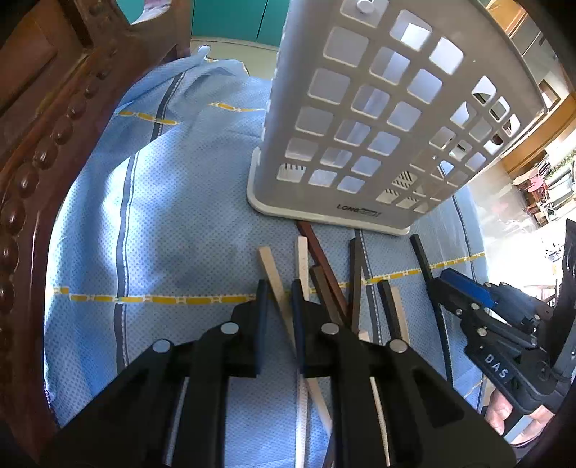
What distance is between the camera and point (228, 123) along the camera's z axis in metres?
0.166

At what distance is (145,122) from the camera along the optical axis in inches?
5.75

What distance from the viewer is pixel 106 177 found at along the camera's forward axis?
0.398 ft

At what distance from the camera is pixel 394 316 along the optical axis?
13.7 cm

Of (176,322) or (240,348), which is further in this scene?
(176,322)

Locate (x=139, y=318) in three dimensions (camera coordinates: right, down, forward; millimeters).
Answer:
(-78, 48, 99)

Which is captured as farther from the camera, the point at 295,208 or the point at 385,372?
the point at 295,208

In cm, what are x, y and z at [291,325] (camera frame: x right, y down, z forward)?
(0.7, 5.3, 11.8)

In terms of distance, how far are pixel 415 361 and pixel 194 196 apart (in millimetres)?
143

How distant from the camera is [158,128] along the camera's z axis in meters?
0.148

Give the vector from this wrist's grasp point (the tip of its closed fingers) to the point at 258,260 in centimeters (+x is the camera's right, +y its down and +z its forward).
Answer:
(-1.2, -1.8, 0.2)

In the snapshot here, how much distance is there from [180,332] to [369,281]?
12.9 cm

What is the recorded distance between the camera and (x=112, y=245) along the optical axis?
108mm

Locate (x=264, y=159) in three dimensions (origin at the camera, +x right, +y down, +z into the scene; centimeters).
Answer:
(-0.8, -4.0, 11.9)

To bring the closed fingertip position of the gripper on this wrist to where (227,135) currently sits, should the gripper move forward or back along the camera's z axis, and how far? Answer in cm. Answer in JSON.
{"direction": "forward", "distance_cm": 2.9}

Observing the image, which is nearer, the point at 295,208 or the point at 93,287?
the point at 93,287

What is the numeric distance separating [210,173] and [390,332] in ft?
0.562

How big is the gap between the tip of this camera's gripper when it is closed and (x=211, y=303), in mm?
41

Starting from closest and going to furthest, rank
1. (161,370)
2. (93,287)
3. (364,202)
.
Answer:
(161,370) < (93,287) < (364,202)

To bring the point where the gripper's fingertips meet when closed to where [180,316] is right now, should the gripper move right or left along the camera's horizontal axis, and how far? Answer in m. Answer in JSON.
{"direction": "left", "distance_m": 0.054}

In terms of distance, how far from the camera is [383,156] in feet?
0.347

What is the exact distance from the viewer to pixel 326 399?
0.106 meters

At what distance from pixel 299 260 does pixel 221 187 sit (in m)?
0.070

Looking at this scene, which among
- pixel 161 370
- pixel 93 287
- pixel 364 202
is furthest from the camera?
pixel 364 202

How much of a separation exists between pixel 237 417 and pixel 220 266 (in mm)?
91

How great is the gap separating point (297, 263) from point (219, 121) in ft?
0.427

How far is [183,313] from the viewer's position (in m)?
0.108
